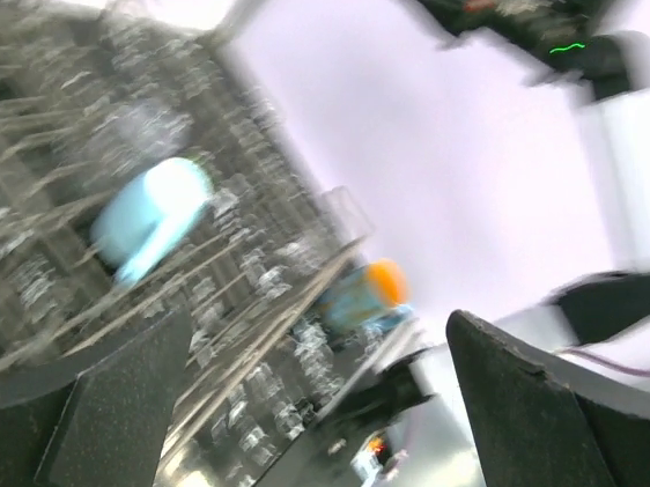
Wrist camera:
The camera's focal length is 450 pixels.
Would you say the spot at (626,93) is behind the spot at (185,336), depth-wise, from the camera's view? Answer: yep
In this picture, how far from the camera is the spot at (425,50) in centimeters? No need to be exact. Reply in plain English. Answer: Estimated at 81 centimeters.
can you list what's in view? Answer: a wire rack with a light blue cup-like item in it, another item with an orange end, two dark gripper fingers, and some blurry black equipment.
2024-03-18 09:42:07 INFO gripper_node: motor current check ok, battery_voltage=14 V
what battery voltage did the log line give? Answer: 14 V
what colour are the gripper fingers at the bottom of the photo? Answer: dark grey
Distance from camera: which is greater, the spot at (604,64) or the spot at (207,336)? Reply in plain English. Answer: The spot at (207,336).
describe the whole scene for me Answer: it's a blurry, tilted view from a gripper, with its two fingers showing at the bottom. a wire rack fills much of the left side and has a few things sitting in it. the background is pale and bright, with some dark equipment on the right.
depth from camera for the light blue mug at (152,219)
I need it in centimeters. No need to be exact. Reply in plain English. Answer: About 45 centimeters from the camera.
